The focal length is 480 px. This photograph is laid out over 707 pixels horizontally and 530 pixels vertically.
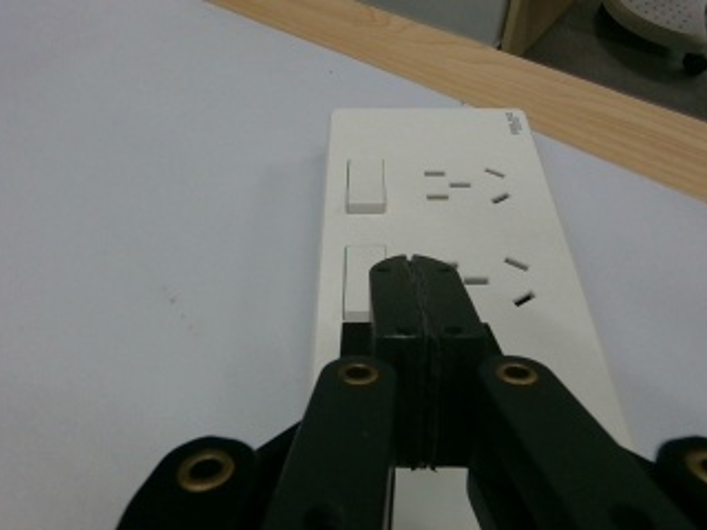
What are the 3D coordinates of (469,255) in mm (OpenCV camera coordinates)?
(39, -3, 158)

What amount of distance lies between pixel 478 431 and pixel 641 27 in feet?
5.618

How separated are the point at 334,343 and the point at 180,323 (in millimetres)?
68

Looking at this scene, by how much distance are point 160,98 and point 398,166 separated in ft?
0.501

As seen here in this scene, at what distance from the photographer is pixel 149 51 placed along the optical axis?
29.1 centimetres

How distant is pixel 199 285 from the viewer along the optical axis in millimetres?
185

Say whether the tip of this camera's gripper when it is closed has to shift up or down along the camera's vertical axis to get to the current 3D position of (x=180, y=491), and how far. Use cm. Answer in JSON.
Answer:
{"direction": "down", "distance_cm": 1.7}

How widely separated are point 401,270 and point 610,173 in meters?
0.162

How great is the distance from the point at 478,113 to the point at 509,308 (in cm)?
9.8

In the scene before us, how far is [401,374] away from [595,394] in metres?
0.078

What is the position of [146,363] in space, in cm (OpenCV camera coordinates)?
(-7.1, 3.4, 16.6)

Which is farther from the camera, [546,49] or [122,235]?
[546,49]

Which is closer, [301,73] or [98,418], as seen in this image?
[98,418]

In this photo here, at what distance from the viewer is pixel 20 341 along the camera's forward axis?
0.172 meters

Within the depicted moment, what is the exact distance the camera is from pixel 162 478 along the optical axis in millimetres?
56

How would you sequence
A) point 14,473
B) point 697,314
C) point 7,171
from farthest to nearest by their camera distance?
point 7,171
point 697,314
point 14,473

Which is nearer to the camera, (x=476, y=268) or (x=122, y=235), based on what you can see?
(x=476, y=268)

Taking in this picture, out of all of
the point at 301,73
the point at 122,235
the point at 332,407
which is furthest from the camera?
the point at 301,73

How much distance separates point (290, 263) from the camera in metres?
0.190

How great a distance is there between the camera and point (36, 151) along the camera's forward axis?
236mm

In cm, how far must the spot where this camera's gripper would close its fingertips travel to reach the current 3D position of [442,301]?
2.3

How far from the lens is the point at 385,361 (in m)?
0.079

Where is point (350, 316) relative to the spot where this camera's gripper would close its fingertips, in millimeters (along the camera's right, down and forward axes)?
(-13, 7, 33)

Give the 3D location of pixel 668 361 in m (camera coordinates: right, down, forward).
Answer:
(0.108, 0.033, 0.161)

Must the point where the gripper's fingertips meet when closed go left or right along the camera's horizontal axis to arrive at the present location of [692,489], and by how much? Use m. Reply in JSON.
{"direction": "right", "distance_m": 0.026}

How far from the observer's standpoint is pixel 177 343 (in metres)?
0.170

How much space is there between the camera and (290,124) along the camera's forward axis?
245 millimetres
